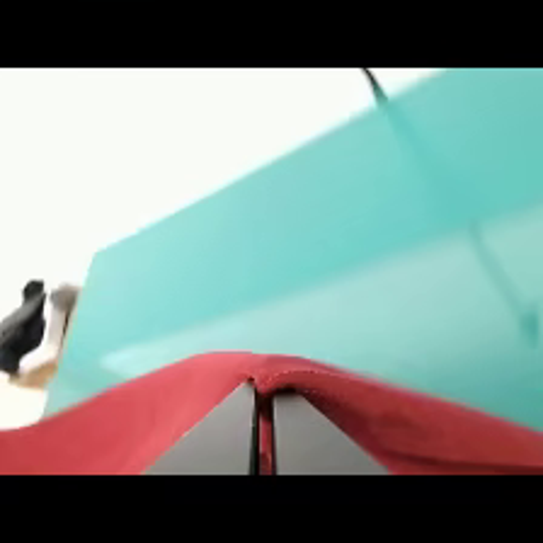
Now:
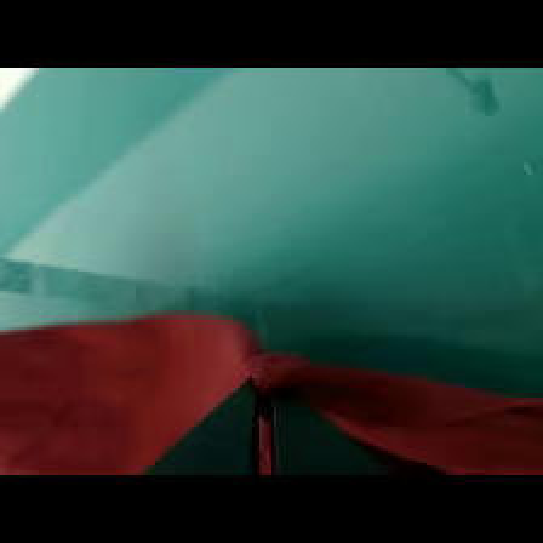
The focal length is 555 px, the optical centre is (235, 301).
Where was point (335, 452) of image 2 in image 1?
on the gripper
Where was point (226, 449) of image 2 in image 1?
on the gripper
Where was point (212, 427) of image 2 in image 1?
on the gripper
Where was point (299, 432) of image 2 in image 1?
on the gripper
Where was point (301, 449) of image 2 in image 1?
on the gripper
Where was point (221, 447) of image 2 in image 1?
on the gripper
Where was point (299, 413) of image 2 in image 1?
on the gripper
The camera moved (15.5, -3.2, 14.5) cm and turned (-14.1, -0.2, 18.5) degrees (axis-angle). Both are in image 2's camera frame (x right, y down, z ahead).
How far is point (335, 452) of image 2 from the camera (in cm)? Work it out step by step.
Match in image 1: it moves with the camera, so can't triangulate
Depth ≈ 13.6 cm
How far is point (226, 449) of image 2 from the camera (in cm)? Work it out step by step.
Match in image 1: it moves with the camera, so can't triangulate
Depth ≈ 13.8 cm
